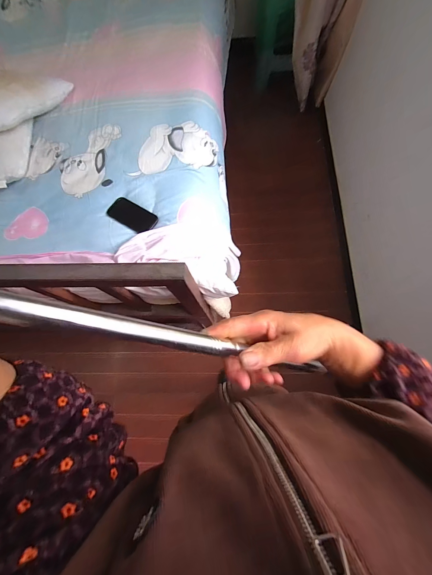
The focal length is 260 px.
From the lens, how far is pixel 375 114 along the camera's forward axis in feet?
3.392

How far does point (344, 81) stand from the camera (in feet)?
4.131

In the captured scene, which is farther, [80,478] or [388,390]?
[388,390]

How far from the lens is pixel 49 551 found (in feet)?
0.522

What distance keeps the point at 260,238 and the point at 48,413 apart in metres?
1.201

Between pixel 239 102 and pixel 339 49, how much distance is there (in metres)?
0.664

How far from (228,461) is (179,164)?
91.1 cm

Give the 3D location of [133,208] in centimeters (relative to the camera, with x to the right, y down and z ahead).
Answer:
(-27.4, -26.3, 86.0)

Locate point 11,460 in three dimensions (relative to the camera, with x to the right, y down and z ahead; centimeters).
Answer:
(-14.9, 12.6, 18.9)

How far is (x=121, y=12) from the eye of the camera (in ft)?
3.953

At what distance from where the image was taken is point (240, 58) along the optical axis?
166.4 centimetres

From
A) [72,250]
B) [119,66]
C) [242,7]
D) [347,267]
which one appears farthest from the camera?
[242,7]

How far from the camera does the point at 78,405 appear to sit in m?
0.237

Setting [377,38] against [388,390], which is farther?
[377,38]

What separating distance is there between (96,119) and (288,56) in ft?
4.422

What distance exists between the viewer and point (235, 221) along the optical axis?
1336 mm

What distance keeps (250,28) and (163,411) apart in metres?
2.315

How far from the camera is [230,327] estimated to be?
0.270 m

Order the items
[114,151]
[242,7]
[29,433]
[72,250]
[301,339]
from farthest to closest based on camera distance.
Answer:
[242,7] → [114,151] → [72,250] → [301,339] → [29,433]

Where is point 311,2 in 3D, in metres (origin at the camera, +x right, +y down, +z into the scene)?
(0.436, -1.308, 1.187)

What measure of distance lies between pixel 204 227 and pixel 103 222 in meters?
0.331

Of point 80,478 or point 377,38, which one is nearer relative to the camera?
point 80,478

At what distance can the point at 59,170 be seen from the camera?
0.932 meters
